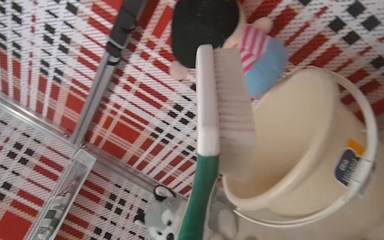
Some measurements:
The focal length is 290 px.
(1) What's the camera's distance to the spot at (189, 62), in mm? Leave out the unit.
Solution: 439
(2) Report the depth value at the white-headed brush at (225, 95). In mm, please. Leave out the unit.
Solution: 157
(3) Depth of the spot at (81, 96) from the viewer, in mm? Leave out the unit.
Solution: 732
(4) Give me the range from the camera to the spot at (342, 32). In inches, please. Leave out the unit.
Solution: 18.9
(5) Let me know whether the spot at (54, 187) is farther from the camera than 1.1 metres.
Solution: no
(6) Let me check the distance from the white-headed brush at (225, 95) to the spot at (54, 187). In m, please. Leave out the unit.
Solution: 0.788
